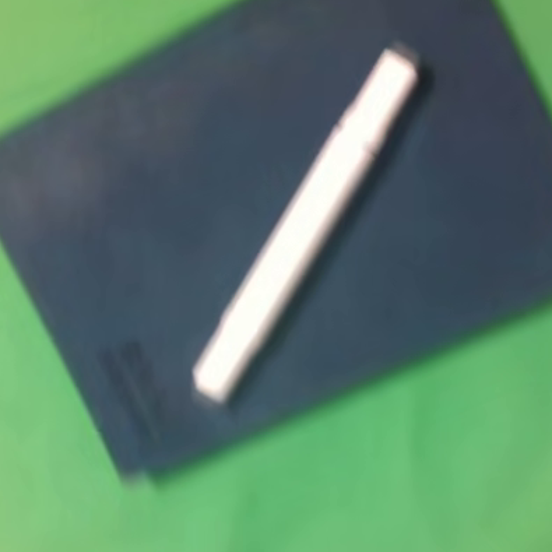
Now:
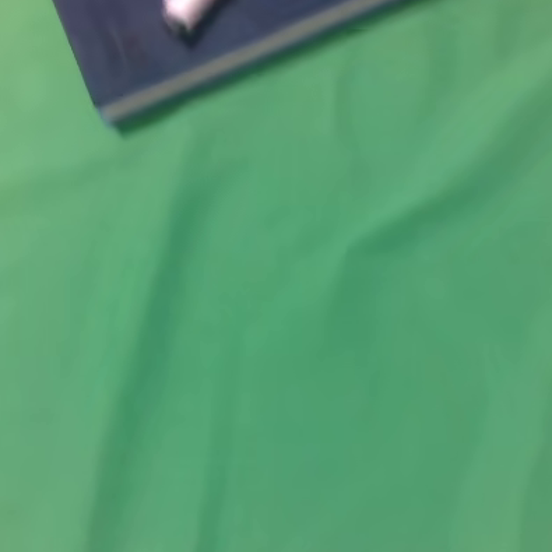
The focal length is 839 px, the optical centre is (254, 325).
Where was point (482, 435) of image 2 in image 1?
out of view
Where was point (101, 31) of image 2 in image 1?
[118, 388]
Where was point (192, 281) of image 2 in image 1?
out of view
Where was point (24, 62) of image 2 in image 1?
[31, 413]
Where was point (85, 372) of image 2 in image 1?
out of view
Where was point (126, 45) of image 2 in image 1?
[151, 407]
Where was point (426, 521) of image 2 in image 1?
out of view
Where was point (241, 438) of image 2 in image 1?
out of view
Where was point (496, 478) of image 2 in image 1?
out of view
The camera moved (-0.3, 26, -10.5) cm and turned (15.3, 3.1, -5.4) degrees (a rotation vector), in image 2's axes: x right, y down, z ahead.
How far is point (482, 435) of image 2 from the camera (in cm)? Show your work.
Same point in image 1: out of view, so can't triangulate
Estimated depth ≈ 37.4 cm
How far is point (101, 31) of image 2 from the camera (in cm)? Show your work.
Same point in image 1: (118, 388)
Lens distortion: small
Corrected for the turn = (118, 388) rotated by (-15.3, -3.1, 5.4) degrees = (45, 609)
Disparity in y = 609 - 31 = 578 px
Pixels from centre = 609 - 325 = 284 px
Depth = (focal length · move down - pixels from centre · move ahead) / disparity = (839 · 26 - 284 · (-10.5)) / 578 = (21814 - (-2982)) / 578 = 24796 / 578 = 42.9 cm
